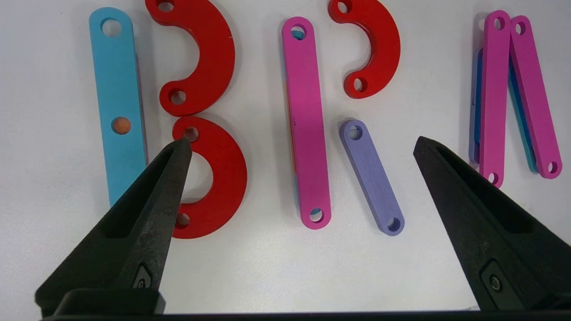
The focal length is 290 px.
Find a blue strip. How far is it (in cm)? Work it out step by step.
Location: (113, 48)
Edge pixels: (99, 107), (140, 102)
Apparent size = √((140 − 99)² + (107 − 102)²) = 41 px
Physical size ≈ 2.1 cm
Depth = focal length × physical size / apparent size = 290 × 2.1 / 41 = 14.9 cm
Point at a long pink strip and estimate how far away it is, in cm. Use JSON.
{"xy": [496, 37], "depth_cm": 20.6}
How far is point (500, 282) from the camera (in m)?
0.07
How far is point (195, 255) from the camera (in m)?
0.18
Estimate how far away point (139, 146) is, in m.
0.16
